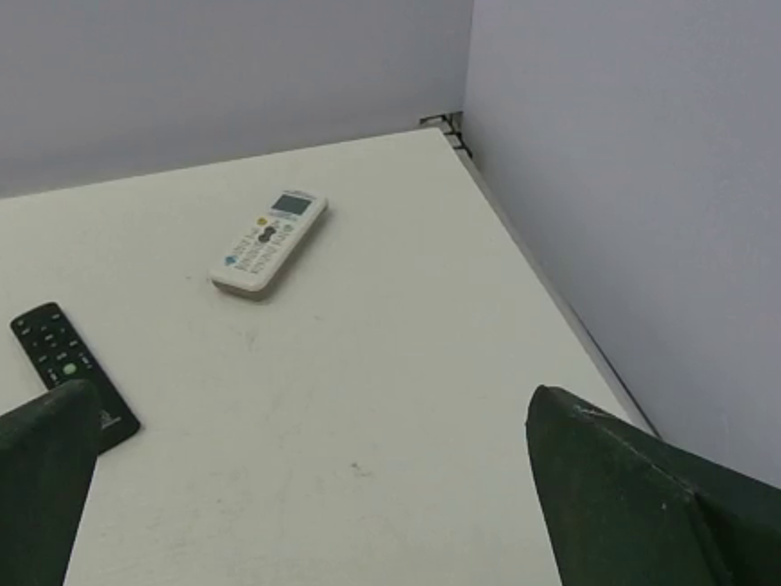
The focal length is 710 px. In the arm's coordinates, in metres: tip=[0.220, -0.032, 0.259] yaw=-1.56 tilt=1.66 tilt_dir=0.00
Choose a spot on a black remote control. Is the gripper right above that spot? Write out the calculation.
Black remote control: at (54, 347)
Spot straight below the gripper: below the image
Error right in the image ≈ -0.212 m
Error up in the image ≈ 0.256 m
Image right, in the arm's axes = (cos(yaw), sin(yaw)) = (cos(-1.56), sin(-1.56)) = (0.011, -1.000)
Image up, in the arm's axes = (-sin(yaw), cos(yaw)) = (1.000, 0.011)
Move = error right × image right + error up × image up = -0.212 × (0.011, -1.000) + 0.256 × (1.000, 0.011) = (0.254, 0.215) m
New position = tip + move = (0.220, -0.032) + (0.254, 0.215) = (0.474, 0.183) m
Length of the move = √(0.254² + 0.215²) = 0.333 m
Lined up (within 0.02 m)? 0.333 ≥ 0.02, so no
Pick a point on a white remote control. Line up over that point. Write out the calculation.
White remote control: at (246, 272)
Spot straight below the gripper: below the image
Error right in the image ≈ -0.074 m
Error up in the image ≈ 0.320 m
Image right, in the arm's axes = (cos(yaw), sin(yaw)) = (cos(-1.56), sin(-1.56)) = (0.011, -1.000)
Image up, in the arm's axes = (-sin(yaw), cos(yaw)) = (1.000, 0.011)
Move = error right × image right + error up × image up = -0.074 × (0.011, -1.000) + 0.320 × (1.000, 0.011) = (0.319, 0.078) m
New position = tip + move = (0.220, -0.032) + (0.319, 0.078) = (0.539, 0.046) m
Length of the move = √(0.319² + 0.078²) = 0.328 m
Lined up already (within 0.02 m)? 0.328 ≥ 0.02, so no
